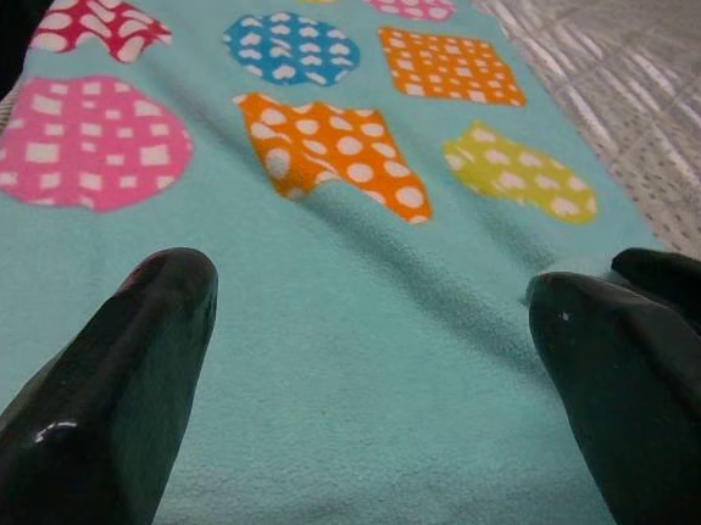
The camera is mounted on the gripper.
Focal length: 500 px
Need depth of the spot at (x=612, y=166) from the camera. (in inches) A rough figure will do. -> It's roughly 17 inches from the lens.
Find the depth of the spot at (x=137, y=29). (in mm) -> Looks like 410 millimeters.
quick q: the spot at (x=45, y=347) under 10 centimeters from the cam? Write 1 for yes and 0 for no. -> 0
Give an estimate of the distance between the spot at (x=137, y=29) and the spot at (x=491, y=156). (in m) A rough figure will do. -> About 0.32 meters.
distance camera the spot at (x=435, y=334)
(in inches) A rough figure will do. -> Approximately 10 inches.
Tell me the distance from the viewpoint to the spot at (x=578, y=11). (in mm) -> The spot at (x=578, y=11) sits about 713 millimeters away.
